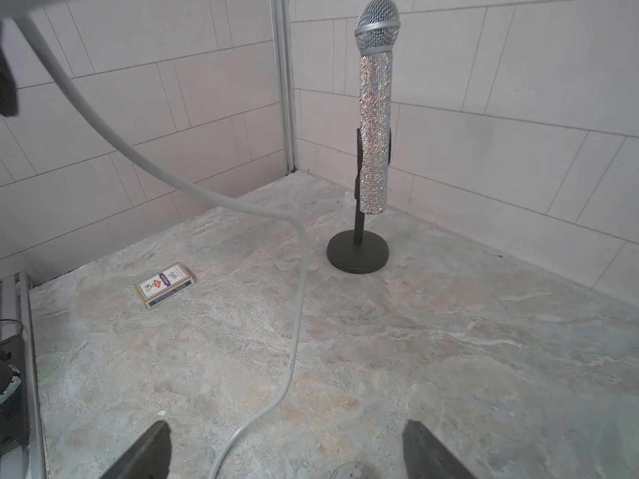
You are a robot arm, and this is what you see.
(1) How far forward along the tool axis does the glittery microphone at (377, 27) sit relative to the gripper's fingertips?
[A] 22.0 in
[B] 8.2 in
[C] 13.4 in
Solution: C
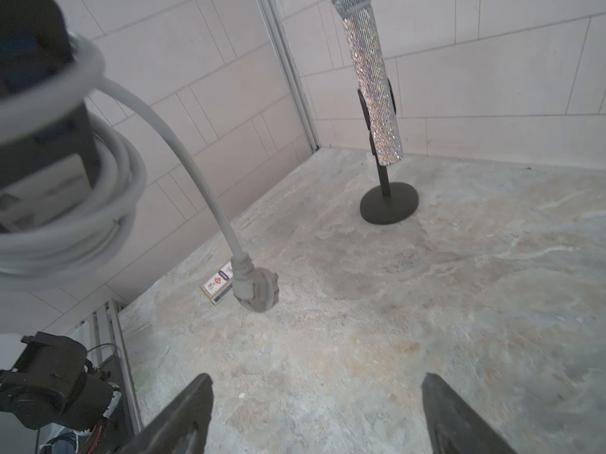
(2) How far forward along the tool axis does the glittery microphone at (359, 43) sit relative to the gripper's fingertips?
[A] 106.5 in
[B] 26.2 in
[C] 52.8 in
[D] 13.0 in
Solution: D
